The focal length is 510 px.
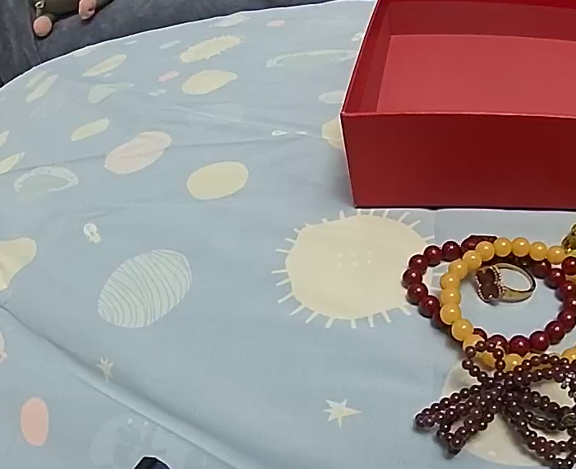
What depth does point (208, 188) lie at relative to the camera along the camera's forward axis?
27.0 centimetres

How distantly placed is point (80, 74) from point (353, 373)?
0.488 m

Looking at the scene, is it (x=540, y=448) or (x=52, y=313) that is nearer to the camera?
(x=540, y=448)

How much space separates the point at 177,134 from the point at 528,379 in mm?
268

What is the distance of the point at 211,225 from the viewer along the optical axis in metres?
0.245

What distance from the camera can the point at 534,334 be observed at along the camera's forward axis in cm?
15.7

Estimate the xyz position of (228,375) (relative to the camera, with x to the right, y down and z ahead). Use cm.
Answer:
(-2.2, 5.0, 17.6)

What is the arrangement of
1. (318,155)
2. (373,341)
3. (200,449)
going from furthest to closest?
(318,155), (373,341), (200,449)

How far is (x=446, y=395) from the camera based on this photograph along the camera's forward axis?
152 millimetres

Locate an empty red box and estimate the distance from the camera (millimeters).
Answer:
(573, 136), 179 millimeters

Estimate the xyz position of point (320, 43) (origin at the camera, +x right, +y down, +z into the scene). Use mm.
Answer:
(23, -165, 416)

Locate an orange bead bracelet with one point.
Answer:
(528, 301)

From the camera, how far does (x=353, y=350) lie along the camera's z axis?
17.3 centimetres

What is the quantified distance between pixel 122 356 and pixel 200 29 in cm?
43.9

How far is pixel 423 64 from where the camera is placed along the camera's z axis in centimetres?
34.3

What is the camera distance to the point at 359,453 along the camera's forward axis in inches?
5.63

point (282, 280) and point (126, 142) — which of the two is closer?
point (282, 280)

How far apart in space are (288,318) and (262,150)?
0.127 metres

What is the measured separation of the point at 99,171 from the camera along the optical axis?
318 millimetres

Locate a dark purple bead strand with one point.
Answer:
[520, 408]
